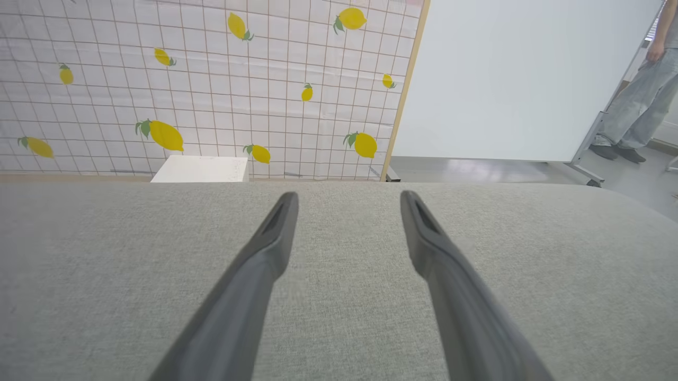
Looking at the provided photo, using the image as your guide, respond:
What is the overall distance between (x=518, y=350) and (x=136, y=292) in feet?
0.691

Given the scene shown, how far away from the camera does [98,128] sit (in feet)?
2.172

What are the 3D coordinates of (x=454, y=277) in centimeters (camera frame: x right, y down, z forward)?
(3.0, 2.5, 6.6)

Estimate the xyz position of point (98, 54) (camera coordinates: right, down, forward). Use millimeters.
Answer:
(-563, -296, 577)

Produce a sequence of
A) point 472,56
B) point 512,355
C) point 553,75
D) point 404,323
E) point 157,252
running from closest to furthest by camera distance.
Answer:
point 512,355 < point 404,323 < point 157,252 < point 472,56 < point 553,75

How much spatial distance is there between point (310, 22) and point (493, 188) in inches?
22.26

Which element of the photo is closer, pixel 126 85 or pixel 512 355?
pixel 512 355

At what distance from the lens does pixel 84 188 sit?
26.5cm

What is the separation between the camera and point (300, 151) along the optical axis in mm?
814

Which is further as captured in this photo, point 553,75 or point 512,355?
point 553,75

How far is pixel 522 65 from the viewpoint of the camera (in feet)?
3.222

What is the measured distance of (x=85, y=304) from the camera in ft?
0.508

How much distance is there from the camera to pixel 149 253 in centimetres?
19.7

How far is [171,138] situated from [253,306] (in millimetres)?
804

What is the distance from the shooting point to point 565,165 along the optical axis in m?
1.353

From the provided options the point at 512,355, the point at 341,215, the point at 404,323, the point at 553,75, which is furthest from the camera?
the point at 553,75

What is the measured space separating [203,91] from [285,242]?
2.365ft

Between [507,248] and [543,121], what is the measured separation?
121.8 centimetres

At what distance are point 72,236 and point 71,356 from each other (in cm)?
11.4

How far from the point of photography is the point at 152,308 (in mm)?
159

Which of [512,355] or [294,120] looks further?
[294,120]

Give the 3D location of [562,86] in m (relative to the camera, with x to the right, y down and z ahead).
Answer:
(0.960, -0.404, 1.067)

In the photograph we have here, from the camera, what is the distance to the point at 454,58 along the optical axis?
0.919 meters
